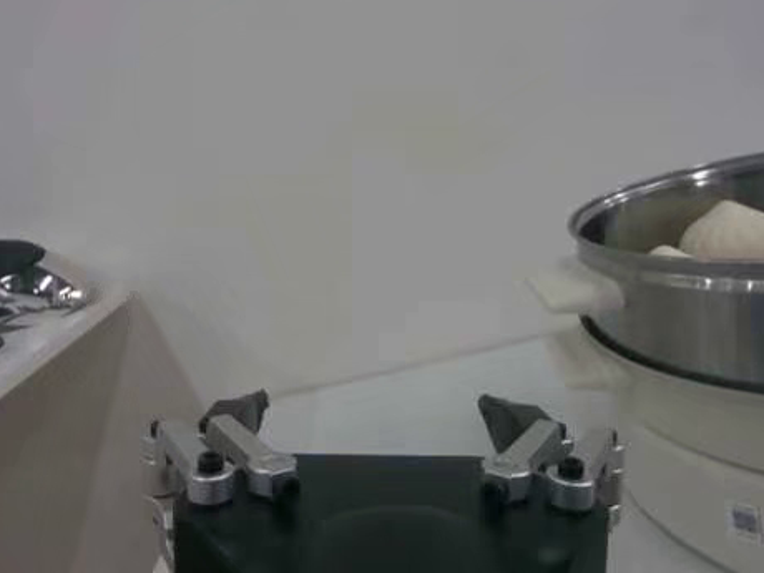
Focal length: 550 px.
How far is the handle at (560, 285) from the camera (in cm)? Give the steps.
Physical size ≈ 6.2 cm
Opposite edges: (528, 285), (618, 285)
Size in pixels = 618 − 528 = 90 px
Distance from the camera = focal length × physical size ÷ size in pixels = 550 × 6.2 ÷ 90 = 37.9 cm
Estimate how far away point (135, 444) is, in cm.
78.5
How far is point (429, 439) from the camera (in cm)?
57.9
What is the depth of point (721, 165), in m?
0.465
